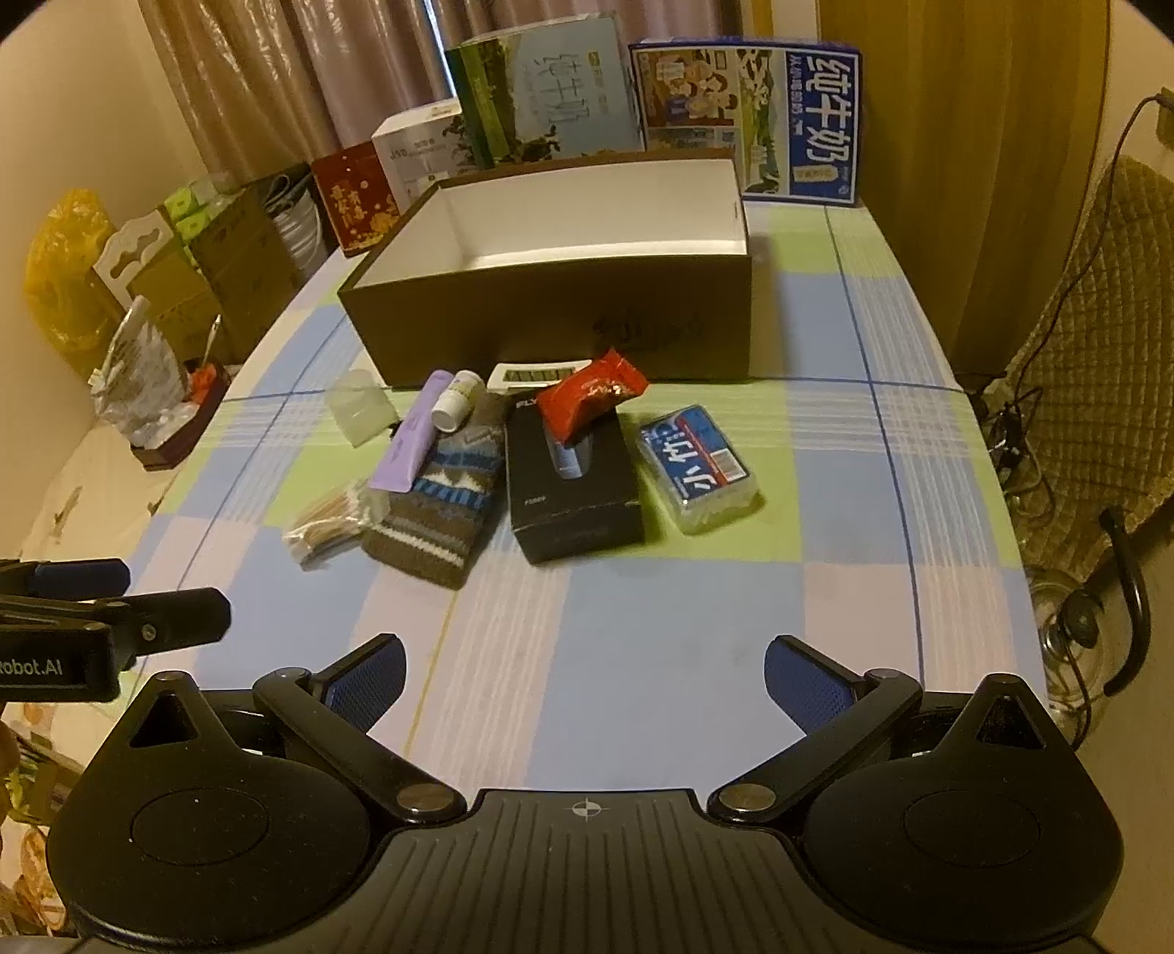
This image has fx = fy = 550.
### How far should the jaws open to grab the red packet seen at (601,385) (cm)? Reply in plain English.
That'd be about 3.3 centimeters.

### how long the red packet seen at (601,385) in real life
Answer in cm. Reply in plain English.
Best guess, 7.0 centimeters.

